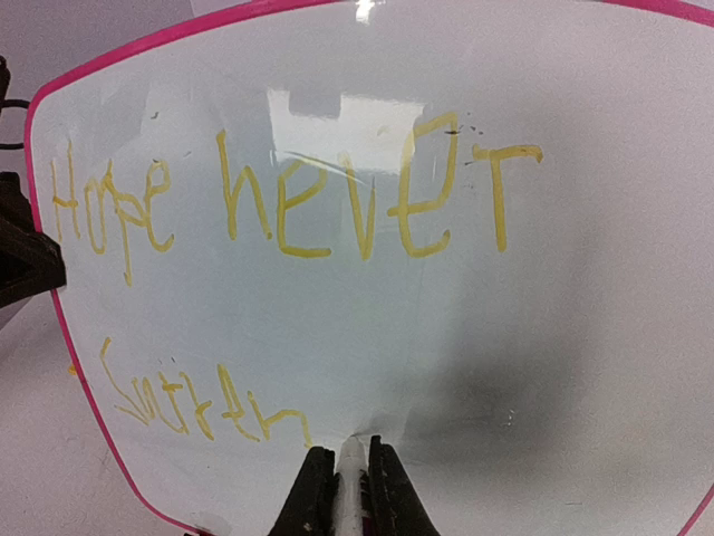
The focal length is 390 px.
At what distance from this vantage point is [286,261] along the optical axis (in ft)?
0.426

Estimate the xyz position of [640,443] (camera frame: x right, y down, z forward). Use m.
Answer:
(0.124, 0.074, 0.119)

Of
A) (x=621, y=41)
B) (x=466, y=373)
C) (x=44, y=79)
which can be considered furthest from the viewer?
(x=44, y=79)

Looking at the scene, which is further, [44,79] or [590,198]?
[44,79]

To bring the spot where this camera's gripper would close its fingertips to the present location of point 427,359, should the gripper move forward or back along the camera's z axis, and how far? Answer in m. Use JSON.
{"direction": "forward", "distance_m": 0.034}

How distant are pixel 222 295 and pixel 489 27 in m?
0.129

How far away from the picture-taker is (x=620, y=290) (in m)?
0.104

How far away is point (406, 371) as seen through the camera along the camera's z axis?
132mm

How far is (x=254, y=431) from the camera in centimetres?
16.0

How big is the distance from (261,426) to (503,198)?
0.134 metres

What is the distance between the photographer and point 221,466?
17.6 cm

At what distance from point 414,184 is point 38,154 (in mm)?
183

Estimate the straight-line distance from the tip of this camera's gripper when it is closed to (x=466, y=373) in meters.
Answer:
0.053

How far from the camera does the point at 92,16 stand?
438mm

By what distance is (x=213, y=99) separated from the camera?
11.8 cm

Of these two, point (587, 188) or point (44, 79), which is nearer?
point (587, 188)

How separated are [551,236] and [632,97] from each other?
0.051 metres

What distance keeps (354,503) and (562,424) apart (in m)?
0.097

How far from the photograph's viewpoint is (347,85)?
107 millimetres

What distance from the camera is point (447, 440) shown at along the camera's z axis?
5.39 inches

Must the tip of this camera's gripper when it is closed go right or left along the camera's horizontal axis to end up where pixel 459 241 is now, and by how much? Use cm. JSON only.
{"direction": "right", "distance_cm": 3.1}

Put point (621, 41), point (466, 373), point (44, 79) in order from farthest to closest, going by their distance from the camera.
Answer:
point (44, 79) > point (466, 373) > point (621, 41)

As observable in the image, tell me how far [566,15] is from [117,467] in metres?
0.412

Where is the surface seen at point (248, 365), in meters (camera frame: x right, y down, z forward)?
(-0.040, 0.039, 0.148)

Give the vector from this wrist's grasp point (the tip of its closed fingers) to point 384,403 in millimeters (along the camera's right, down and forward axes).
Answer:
(11, -1, 44)

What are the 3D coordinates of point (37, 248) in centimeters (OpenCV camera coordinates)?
(-15.9, -1.0, 15.2)

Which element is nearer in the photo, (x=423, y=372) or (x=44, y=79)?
(x=423, y=372)
